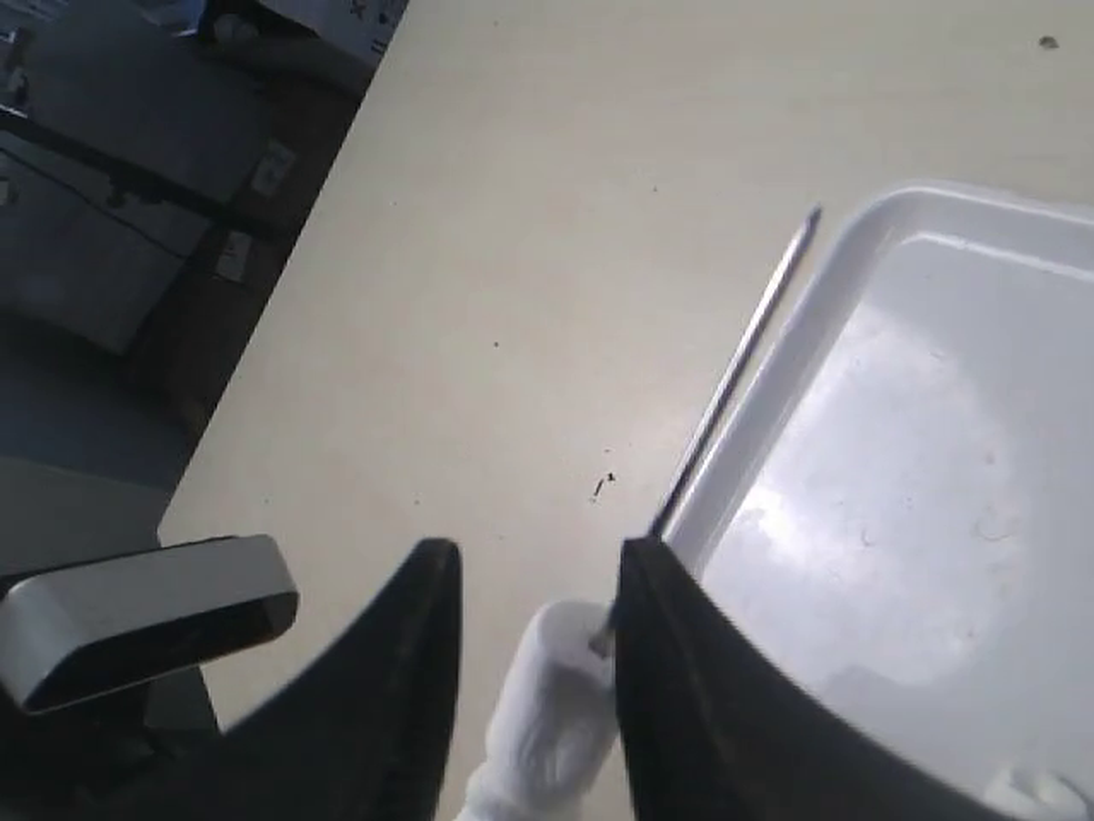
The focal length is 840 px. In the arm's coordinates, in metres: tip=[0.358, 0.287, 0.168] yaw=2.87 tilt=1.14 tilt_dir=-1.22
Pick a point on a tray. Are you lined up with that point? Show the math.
Tray: at (882, 520)
Spot straight below the gripper: (1063, 701)
Error right in the picture ~ -0.040 m
Error up in the picture ~ 0.057 m
Picture right, in the arm's axes = (cos(yaw), sin(yaw)) = (cos(2.87), sin(2.87)) = (-0.963, 0.268)
Picture up, in the arm's axes = (-sin(yaw), cos(yaw)) = (-0.268, -0.963)
Move = error right * picture right + error up * picture up = -0.040 * (-0.963, 0.268) + 0.057 * (-0.268, -0.963) = (0.023, -0.066) m
Target = tip + move = (0.358, 0.287) + (0.023, -0.066) = (0.381, 0.221) m
Length of the move = sqrt(0.023**2 + (-0.066)**2) = 0.070 m
Lined up (within 0.02 m)? 0.070 >= 0.02, so no
